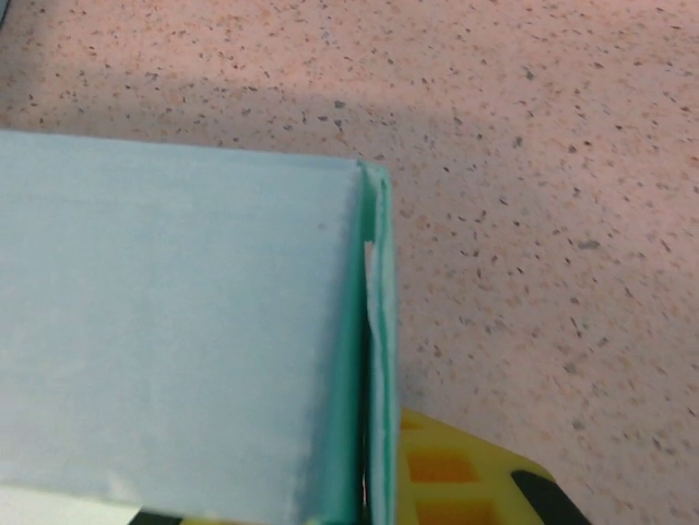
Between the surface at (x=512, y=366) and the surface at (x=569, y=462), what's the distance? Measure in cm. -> About 3.2 centimetres.
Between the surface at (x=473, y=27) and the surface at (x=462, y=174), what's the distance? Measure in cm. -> About 7.1 centimetres.
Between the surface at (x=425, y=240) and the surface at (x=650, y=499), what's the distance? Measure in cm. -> About 10.4 centimetres.
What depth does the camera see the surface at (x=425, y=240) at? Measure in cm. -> About 15.4 centimetres.
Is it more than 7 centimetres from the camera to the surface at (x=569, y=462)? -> Yes.
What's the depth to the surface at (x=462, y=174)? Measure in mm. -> About 161 millimetres.
